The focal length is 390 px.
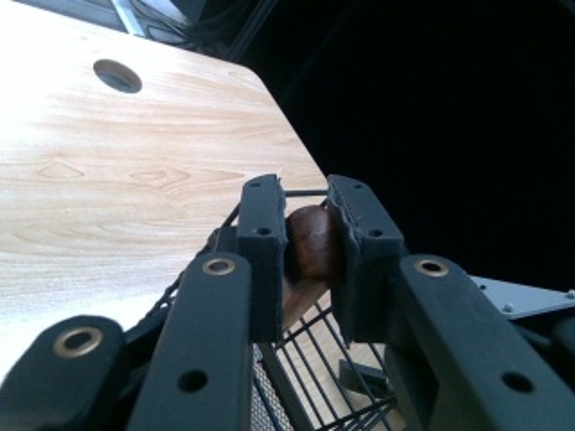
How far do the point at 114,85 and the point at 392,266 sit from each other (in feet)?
1.284

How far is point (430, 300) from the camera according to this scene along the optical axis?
6.6 centimetres

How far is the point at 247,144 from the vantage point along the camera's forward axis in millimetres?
468

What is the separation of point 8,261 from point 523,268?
1.108 m

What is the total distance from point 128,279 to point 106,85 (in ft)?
0.720

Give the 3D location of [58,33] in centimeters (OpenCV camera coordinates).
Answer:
(-23.0, -18.3, 38.4)

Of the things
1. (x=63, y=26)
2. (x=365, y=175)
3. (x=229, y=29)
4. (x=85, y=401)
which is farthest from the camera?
(x=229, y=29)

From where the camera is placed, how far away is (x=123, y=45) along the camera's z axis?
0.439 m

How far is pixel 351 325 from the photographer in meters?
0.090

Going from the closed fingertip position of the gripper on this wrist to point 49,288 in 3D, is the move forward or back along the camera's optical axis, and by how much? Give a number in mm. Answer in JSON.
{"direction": "forward", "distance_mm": 122}

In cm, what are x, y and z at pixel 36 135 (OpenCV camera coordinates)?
(-19.4, -6.2, 29.5)

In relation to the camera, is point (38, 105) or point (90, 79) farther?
point (90, 79)

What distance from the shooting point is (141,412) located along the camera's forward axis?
46 mm

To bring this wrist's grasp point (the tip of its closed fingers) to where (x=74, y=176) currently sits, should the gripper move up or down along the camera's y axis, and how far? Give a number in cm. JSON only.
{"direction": "up", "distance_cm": 3.1}

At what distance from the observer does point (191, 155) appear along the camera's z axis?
394 mm

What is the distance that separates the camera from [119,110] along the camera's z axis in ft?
1.213

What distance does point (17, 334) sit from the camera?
208mm

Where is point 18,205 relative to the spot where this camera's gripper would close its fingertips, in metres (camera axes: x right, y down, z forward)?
(-0.185, -0.009, 0.141)

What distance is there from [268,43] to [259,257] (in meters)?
1.581

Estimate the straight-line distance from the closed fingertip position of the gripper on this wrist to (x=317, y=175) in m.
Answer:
0.420

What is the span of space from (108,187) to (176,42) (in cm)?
176.6

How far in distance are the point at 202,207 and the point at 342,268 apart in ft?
0.910

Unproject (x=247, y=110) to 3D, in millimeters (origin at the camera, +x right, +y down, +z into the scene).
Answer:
(-54, -140, 520)

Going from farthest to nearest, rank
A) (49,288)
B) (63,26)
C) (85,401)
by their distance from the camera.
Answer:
(63,26) → (49,288) → (85,401)

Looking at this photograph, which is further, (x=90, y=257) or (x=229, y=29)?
(x=229, y=29)

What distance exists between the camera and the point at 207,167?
396mm

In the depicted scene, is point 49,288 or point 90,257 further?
point 90,257
